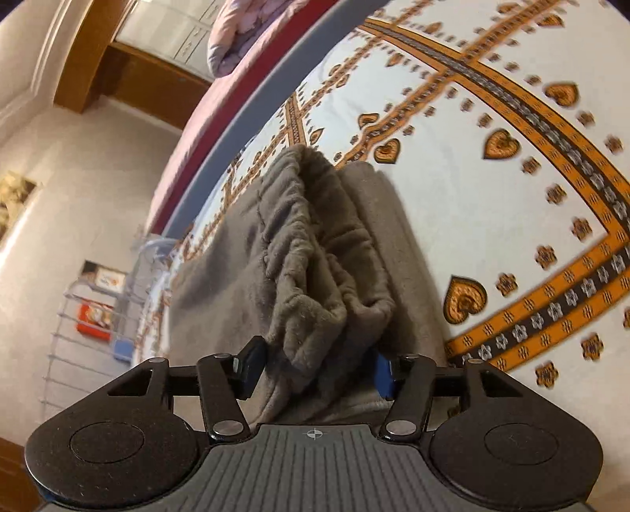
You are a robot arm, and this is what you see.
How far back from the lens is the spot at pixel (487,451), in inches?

1.7 in

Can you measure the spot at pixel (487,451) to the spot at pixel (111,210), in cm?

349.4 cm

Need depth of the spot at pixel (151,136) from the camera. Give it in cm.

351.3 cm

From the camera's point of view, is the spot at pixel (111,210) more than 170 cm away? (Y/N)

Y

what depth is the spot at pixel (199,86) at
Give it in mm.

3257 mm

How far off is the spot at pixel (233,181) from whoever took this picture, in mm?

543 mm

